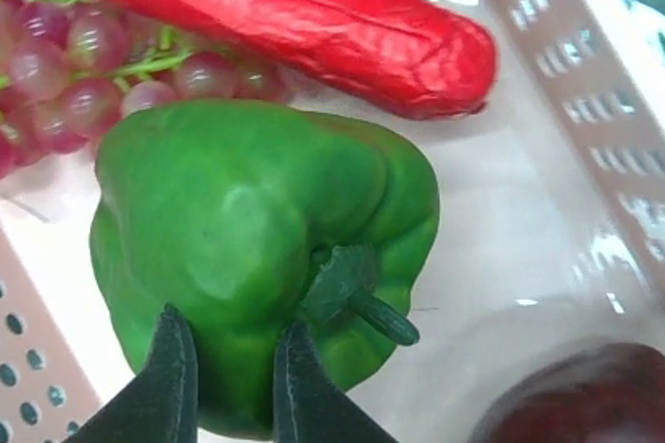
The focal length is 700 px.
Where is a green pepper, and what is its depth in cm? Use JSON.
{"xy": [266, 221], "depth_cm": 12.4}
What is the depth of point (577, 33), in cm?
15.3
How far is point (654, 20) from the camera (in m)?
0.201
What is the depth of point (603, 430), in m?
0.168
